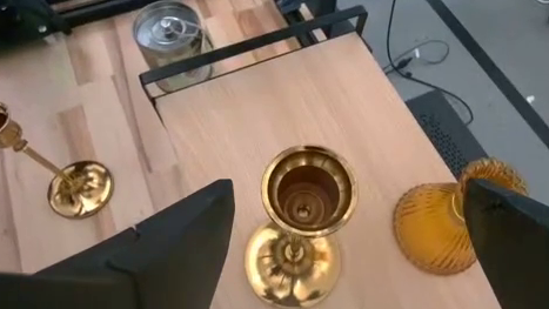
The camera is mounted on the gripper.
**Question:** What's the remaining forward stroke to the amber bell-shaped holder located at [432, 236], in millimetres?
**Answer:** 122 mm

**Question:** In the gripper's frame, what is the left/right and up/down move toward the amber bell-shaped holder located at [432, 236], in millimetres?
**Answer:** 69 mm to the right and 104 mm down

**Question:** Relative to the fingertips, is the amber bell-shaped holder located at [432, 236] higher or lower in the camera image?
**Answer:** lower

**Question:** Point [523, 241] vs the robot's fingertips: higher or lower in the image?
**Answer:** lower

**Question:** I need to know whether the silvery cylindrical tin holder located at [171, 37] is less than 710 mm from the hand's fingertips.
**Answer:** yes

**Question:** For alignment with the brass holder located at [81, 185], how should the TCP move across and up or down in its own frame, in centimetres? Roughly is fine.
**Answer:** 27 cm to the left and 15 cm down

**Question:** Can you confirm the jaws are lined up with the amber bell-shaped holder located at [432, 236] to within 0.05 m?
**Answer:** no

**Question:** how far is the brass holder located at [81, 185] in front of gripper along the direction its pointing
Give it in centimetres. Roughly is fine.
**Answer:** 27 cm

